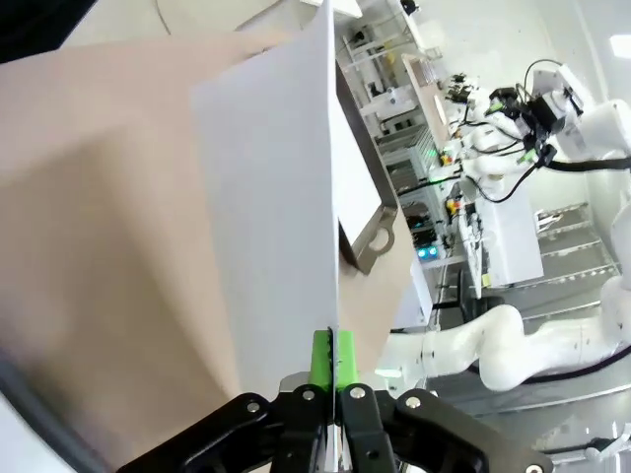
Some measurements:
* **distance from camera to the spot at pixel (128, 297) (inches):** 10.2
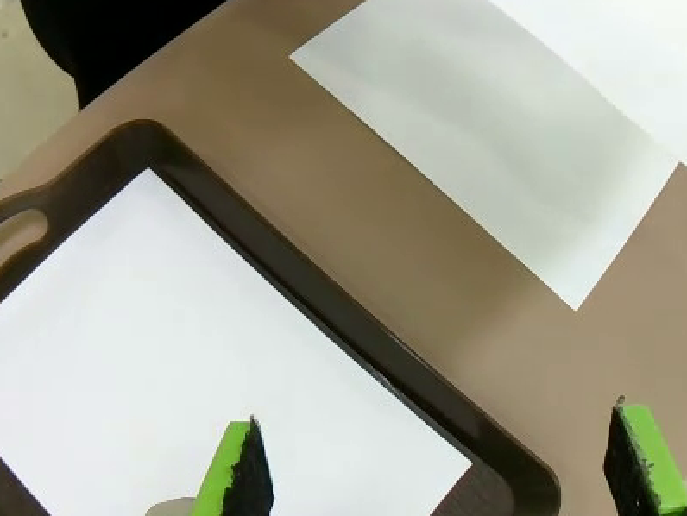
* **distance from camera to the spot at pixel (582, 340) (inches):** 17.0
